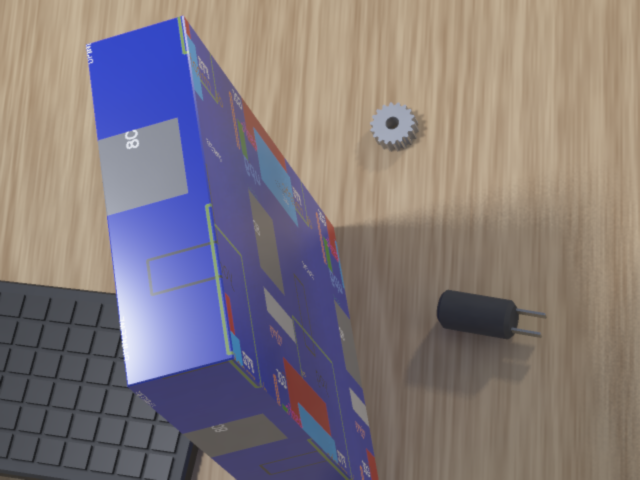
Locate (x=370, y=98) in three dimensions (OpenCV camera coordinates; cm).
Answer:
(3.4, -9.5, 130.1)

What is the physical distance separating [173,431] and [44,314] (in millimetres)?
129

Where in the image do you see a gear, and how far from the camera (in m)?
(396, 134), 1.271 m

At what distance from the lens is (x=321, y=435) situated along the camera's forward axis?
1.07 m

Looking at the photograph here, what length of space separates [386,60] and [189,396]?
0.41 m

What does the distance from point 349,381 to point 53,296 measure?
8.98 inches

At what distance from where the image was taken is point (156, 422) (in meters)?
1.24

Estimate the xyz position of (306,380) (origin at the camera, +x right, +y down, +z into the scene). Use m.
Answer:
(-0.007, 0.077, 1.073)

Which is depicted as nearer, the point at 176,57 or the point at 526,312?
the point at 176,57

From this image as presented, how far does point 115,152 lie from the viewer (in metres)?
1.00

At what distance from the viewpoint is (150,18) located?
1376 mm

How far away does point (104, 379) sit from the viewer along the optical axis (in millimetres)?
1257

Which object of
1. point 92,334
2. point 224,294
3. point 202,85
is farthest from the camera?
point 92,334

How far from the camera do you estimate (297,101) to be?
1.32 meters

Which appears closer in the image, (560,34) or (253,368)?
(253,368)

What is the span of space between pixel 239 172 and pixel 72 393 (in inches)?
10.91

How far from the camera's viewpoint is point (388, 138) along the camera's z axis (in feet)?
4.17

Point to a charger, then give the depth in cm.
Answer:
[482,315], 118.9 cm

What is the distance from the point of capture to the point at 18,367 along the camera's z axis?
1.28m
